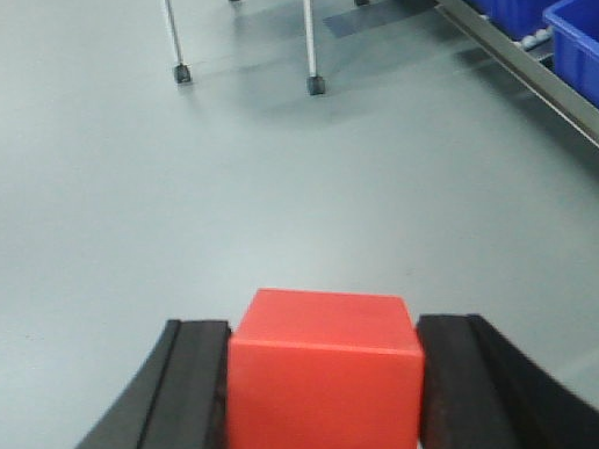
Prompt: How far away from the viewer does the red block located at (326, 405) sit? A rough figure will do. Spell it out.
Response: Eleven centimetres.

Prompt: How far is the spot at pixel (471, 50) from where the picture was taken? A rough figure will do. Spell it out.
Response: One hundred sixty-five centimetres.

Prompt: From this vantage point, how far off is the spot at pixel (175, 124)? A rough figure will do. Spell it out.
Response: One hundred seventy-one centimetres.

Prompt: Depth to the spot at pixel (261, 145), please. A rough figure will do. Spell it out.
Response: One hundred fifty-nine centimetres.

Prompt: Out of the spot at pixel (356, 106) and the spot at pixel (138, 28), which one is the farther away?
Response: The spot at pixel (138, 28).

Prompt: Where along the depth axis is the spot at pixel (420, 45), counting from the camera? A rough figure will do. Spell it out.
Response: One hundred seventy-two centimetres.

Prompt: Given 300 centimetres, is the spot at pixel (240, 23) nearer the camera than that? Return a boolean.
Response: True

